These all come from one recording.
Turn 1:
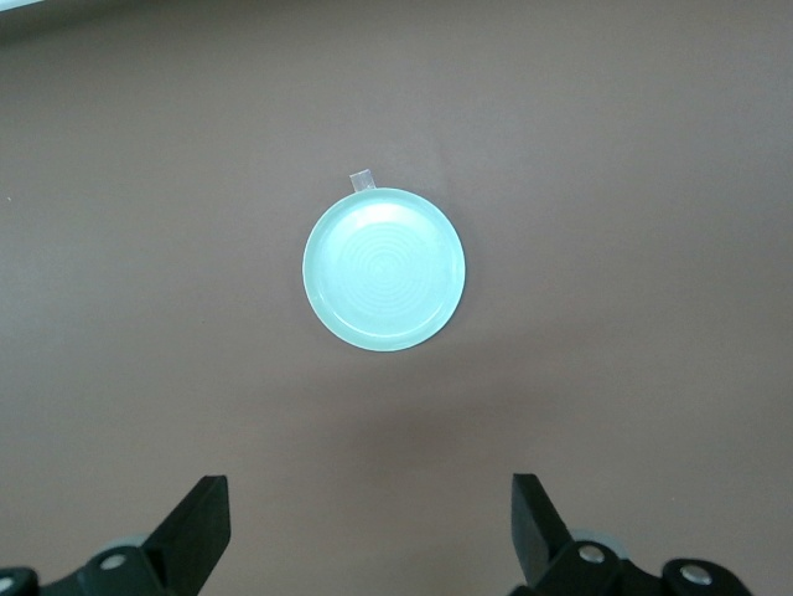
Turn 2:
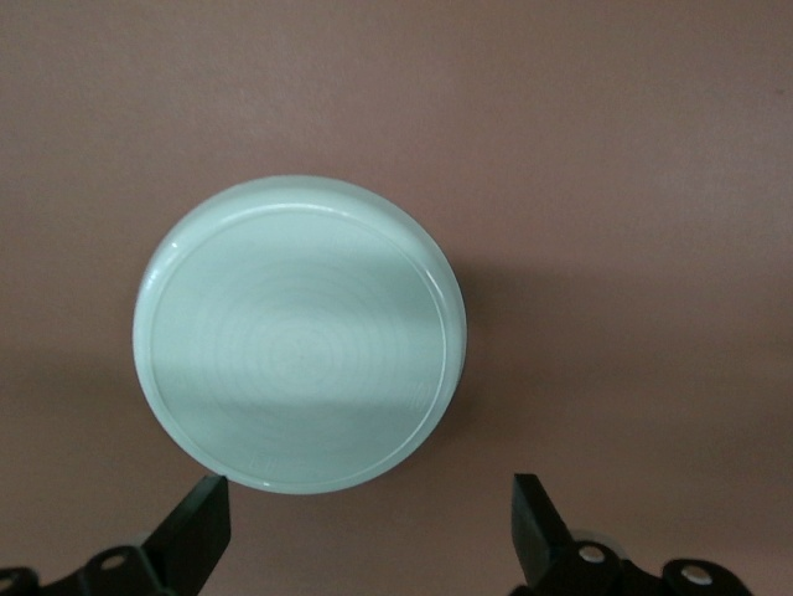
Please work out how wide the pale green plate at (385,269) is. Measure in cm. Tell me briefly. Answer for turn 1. Width-wise, the pale green plate at (385,269) comes in at 18.7 cm.
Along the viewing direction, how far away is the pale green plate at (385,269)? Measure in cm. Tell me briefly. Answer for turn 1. The depth of the pale green plate at (385,269) is 55.8 cm.
